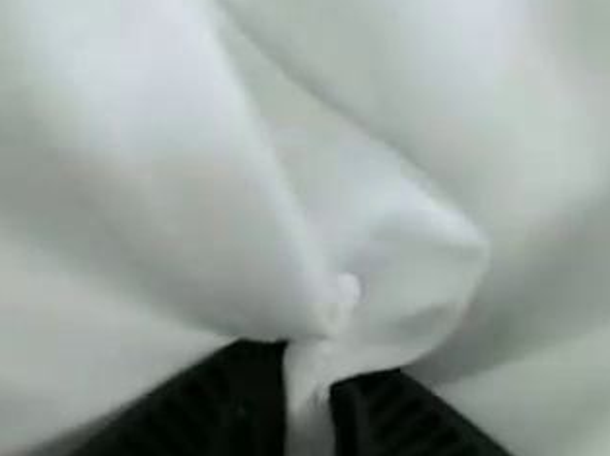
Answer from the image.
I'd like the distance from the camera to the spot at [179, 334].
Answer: about 0.15 meters
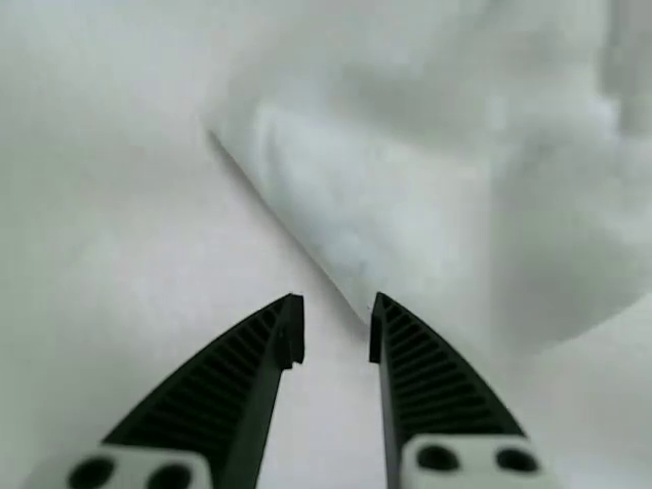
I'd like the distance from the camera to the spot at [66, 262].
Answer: about 0.20 meters
